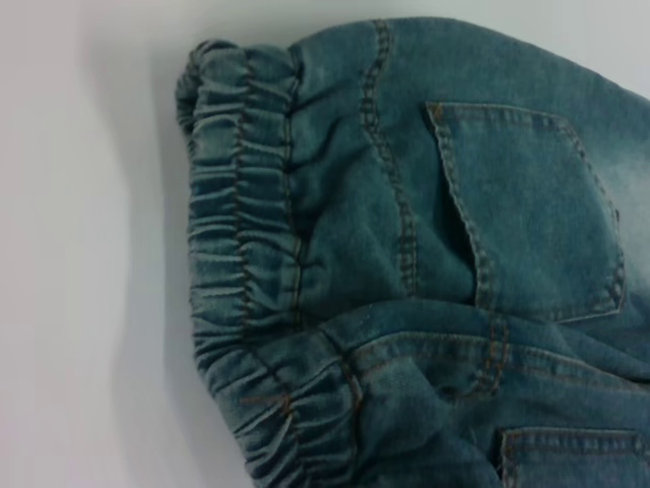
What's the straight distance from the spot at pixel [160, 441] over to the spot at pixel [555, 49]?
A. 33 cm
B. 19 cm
A. 33 cm
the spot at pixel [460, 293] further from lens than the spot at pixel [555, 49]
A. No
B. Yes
A. No
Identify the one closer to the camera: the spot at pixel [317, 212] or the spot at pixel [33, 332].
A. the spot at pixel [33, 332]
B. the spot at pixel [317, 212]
A. the spot at pixel [33, 332]
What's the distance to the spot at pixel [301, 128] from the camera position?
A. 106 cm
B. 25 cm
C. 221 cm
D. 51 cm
B. 25 cm
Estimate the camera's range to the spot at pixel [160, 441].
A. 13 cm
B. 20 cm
B. 20 cm
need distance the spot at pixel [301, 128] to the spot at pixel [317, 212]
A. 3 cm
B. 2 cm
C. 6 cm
A. 3 cm
